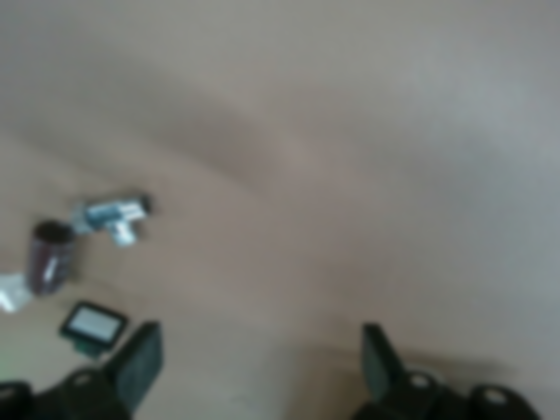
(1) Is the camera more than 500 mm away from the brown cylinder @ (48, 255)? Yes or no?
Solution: no
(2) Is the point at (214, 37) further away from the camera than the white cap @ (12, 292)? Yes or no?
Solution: no
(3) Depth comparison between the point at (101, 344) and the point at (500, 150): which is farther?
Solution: point at (101, 344)
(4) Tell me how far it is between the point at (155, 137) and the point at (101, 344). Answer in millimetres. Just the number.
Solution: 201
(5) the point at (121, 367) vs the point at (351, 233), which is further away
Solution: point at (351, 233)
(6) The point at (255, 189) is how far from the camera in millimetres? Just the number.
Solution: 265
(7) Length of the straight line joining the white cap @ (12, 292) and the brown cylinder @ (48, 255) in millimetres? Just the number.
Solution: 76
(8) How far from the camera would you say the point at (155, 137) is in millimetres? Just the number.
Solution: 248
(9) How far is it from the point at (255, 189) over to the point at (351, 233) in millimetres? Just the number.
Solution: 87
